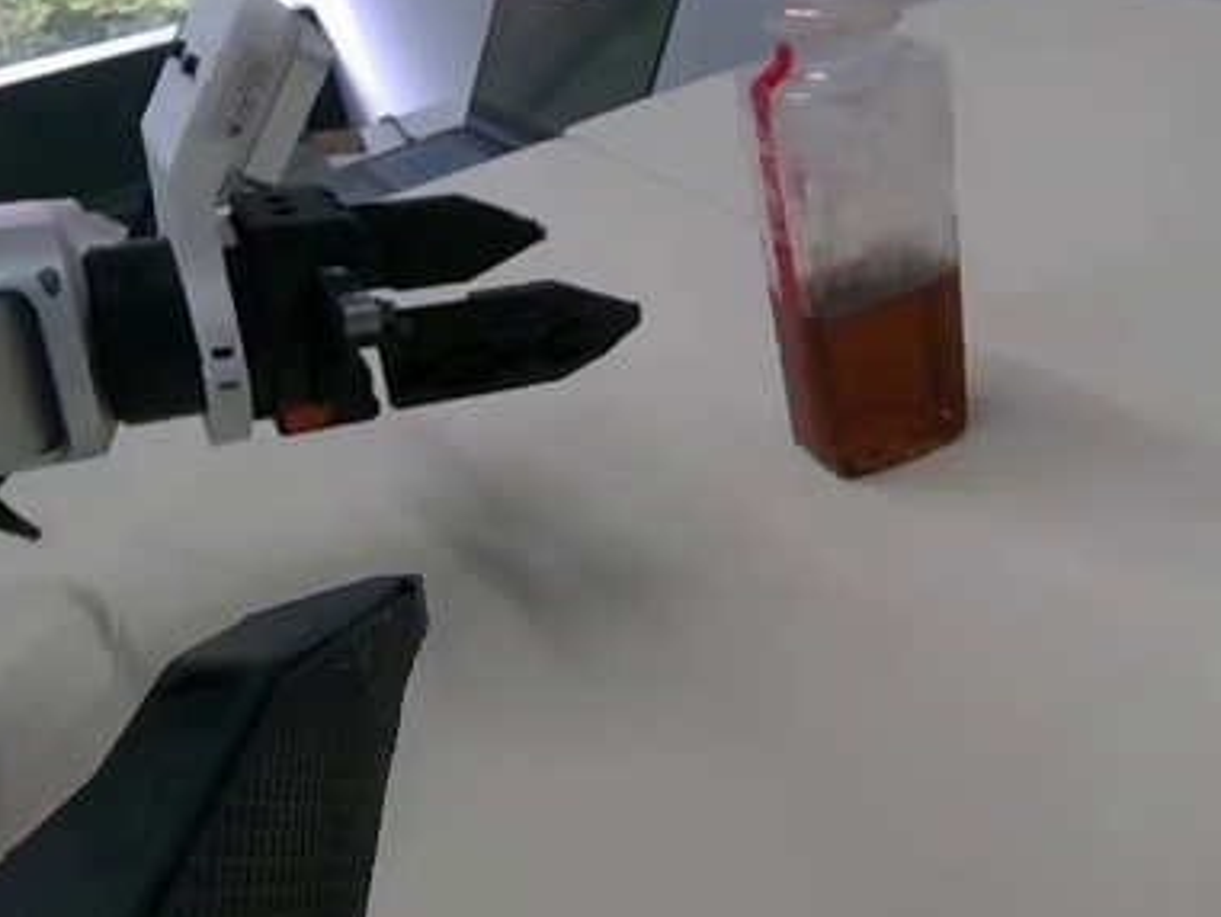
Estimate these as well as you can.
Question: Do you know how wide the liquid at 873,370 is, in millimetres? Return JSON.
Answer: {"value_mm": 57}

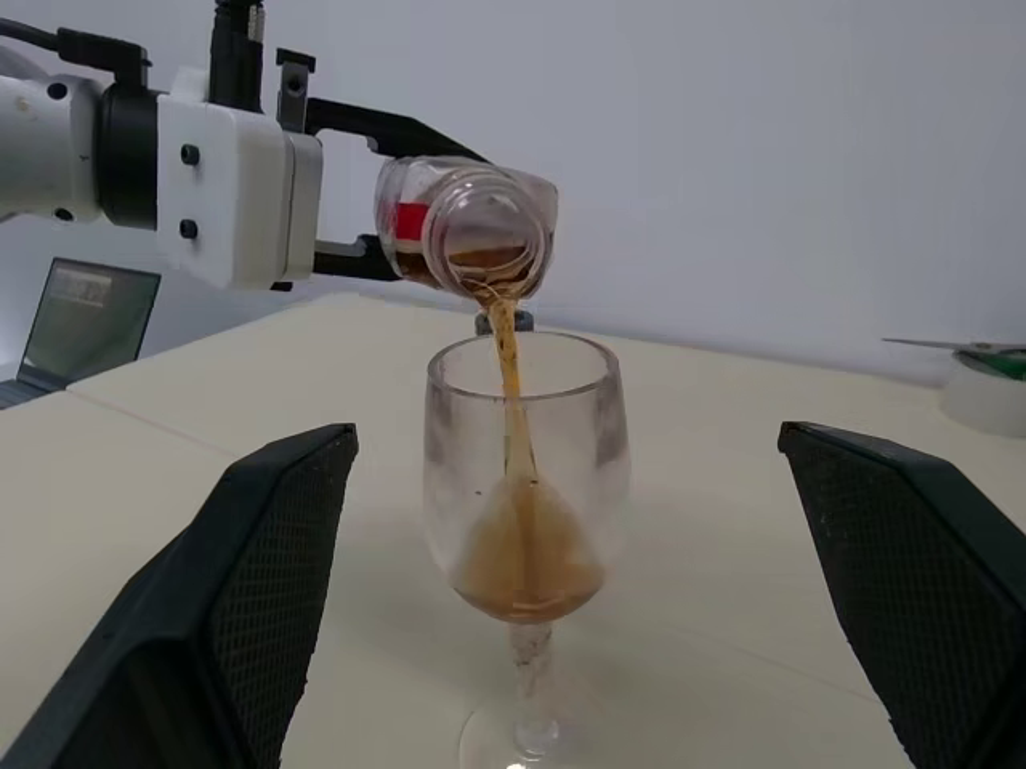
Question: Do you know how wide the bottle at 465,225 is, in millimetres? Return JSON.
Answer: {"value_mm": 39}

